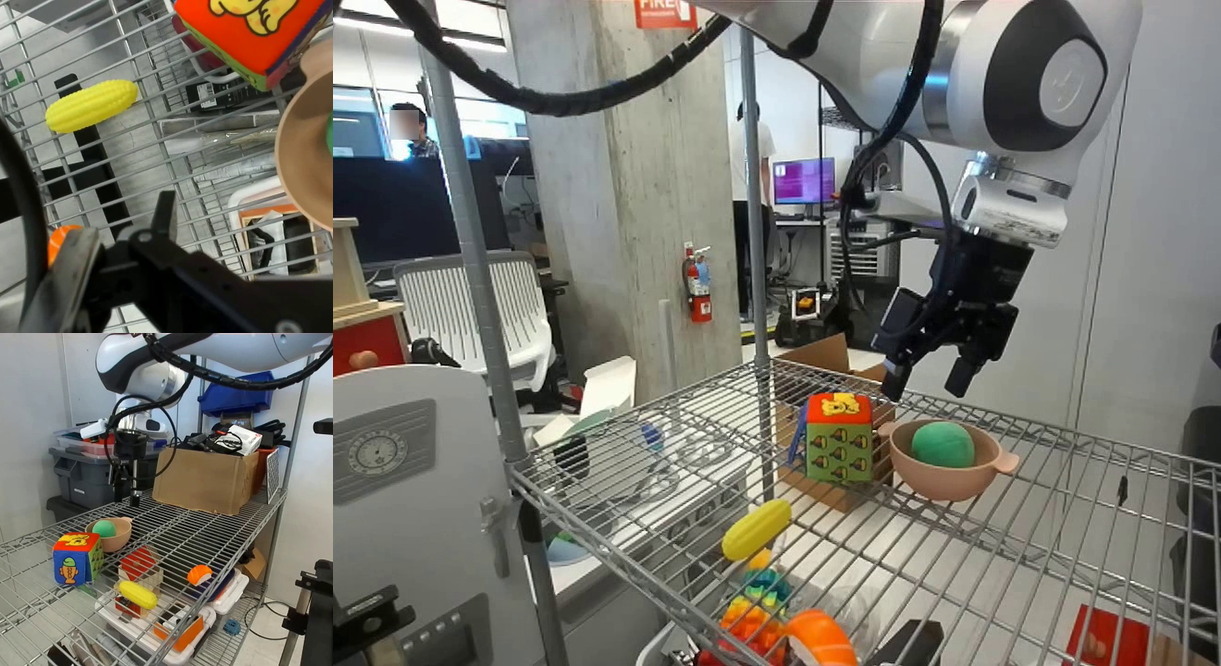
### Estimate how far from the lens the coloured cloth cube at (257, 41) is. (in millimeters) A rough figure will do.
203

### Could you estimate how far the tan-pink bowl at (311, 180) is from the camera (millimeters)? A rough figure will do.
262

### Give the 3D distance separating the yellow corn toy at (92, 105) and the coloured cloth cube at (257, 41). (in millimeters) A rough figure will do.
156

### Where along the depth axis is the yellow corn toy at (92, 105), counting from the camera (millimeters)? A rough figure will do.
302

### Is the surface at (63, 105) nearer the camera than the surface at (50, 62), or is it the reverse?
surface at (63, 105)

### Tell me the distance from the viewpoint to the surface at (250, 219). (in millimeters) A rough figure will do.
676

